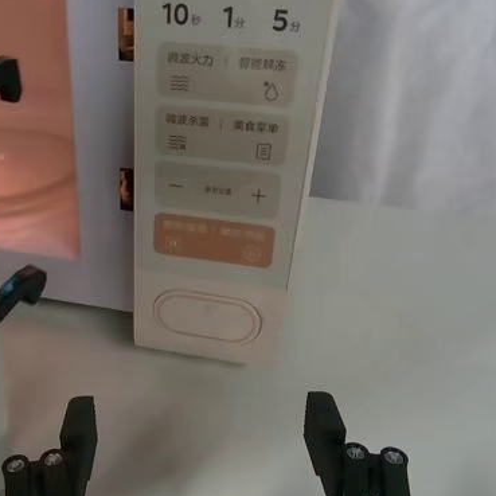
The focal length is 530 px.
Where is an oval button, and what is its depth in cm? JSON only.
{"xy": [207, 316], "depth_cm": 27.9}
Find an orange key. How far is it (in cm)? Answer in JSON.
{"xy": [214, 237], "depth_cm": 25.7}
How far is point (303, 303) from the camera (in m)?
0.37
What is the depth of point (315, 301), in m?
0.37
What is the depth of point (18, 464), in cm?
14.6
